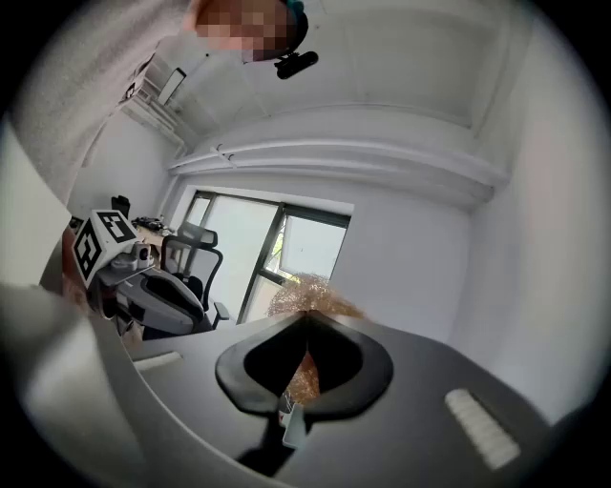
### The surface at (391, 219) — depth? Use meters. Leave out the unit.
1.05

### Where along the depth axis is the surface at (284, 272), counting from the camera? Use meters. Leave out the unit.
1.67

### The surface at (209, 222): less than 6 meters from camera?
yes

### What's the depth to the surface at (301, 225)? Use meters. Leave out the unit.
1.72

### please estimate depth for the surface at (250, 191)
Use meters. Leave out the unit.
1.78

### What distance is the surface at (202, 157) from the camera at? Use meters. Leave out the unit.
1.62

